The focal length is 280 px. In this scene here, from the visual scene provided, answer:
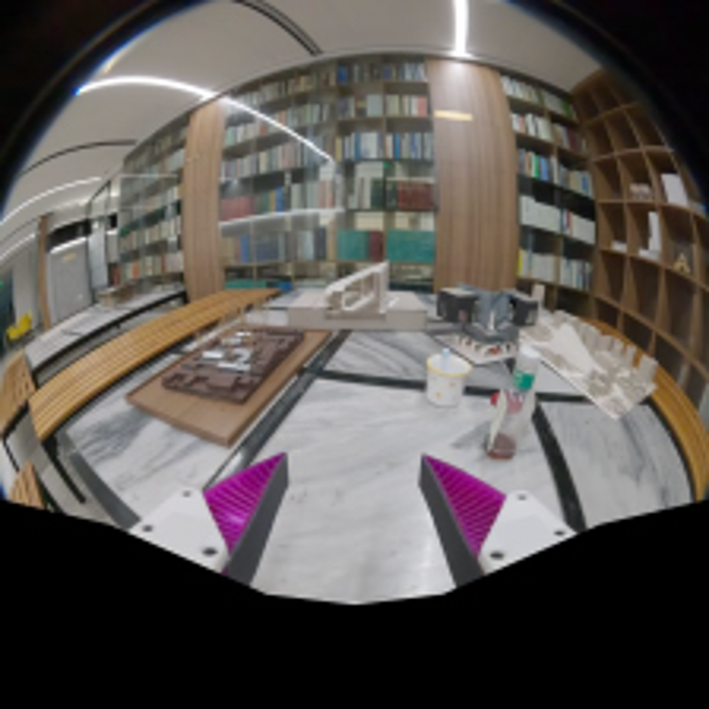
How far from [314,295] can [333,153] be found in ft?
5.871

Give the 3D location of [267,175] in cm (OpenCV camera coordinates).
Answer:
(-88.2, -179.3, 226.2)

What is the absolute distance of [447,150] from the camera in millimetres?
1807

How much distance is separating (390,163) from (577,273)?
205.9cm

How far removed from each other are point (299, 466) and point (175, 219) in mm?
3599

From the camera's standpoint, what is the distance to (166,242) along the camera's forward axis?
2.747 m

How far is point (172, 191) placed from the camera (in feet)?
8.105

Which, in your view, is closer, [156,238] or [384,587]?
[384,587]

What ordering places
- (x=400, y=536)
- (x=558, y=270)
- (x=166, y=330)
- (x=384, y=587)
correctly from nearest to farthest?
(x=384, y=587) → (x=400, y=536) → (x=166, y=330) → (x=558, y=270)

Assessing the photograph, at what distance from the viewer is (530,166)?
1.652m

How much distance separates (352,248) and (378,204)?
47.3 centimetres

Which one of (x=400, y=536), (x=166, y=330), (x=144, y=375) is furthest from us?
(x=166, y=330)

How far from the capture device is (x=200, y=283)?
2882mm

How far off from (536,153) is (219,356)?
311.5 centimetres

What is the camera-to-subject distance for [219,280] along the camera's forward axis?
2.821 m

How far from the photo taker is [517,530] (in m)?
0.069

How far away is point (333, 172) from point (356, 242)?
719 millimetres

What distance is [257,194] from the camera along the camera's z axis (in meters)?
2.361

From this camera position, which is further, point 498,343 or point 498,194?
point 498,194

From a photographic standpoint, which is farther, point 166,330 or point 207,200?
point 207,200

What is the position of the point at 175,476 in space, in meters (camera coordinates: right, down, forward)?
(-0.323, 0.221, 0.382)

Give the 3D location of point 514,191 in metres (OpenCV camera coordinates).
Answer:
(1.390, -1.415, 1.794)

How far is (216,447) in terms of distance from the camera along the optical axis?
1.529 feet
